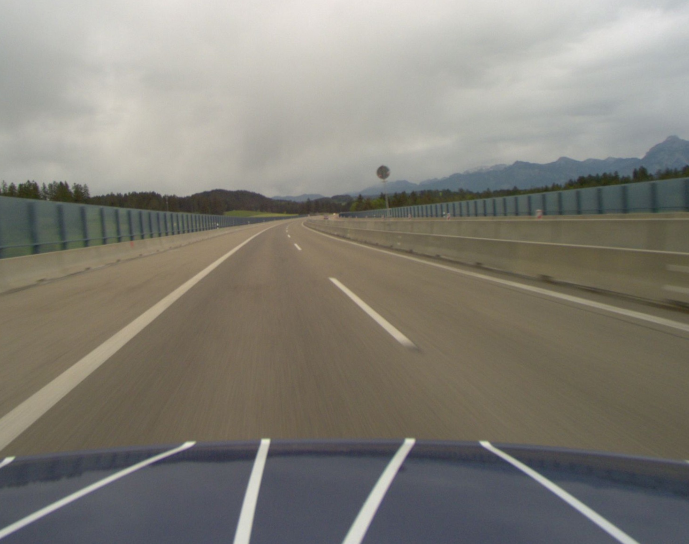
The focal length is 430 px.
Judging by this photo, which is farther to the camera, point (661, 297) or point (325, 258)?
point (325, 258)

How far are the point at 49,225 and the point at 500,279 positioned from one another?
47.9ft

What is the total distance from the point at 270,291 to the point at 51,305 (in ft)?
15.7

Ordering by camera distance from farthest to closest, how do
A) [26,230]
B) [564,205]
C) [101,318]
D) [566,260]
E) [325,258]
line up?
[564,205] > [325,258] > [26,230] > [566,260] > [101,318]

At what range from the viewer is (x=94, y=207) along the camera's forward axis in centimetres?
1735

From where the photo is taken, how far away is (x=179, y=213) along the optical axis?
34182 mm

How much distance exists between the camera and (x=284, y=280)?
38.0 ft

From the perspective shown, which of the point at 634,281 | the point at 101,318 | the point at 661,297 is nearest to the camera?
the point at 101,318

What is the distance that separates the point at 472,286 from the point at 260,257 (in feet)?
35.5

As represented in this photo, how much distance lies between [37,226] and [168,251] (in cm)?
1121

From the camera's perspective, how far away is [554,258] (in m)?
10.2

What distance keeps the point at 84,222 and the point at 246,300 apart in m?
12.0

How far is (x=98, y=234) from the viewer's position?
17757 mm

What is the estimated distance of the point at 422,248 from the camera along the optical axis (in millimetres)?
18189

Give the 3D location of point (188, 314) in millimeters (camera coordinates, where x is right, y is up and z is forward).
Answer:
(-2866, -784, 7435)

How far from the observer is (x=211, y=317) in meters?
7.33

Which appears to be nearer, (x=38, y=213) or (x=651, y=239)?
(x=651, y=239)

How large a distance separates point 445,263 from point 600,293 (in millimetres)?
6913

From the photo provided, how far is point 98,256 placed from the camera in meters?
14.6

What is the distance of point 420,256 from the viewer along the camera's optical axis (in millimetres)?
17923

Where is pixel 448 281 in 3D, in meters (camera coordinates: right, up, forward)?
(2.46, -0.18, 11.59)

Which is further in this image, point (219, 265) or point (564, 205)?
point (564, 205)

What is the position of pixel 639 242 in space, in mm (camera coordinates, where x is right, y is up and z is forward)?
(6010, 699, 10302)
